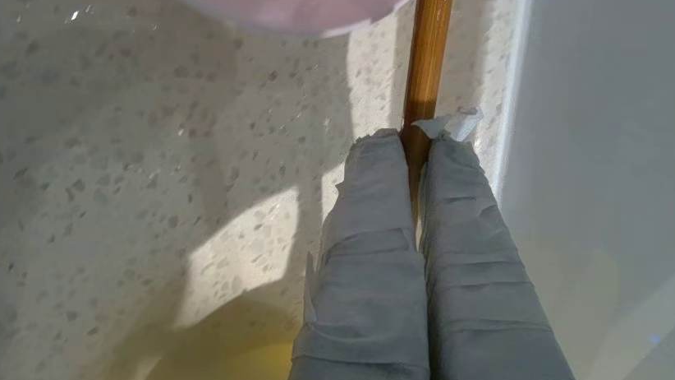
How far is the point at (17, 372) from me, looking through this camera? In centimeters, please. It's 13.9 cm away.
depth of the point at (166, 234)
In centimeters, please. I'd say 15.6 cm.
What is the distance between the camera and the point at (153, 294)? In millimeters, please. 159 mm.
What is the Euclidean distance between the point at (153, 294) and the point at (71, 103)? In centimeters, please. ~6.0 cm
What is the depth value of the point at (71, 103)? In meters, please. The point at (71, 103) sits about 0.130 m away.
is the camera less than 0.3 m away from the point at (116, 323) Yes.
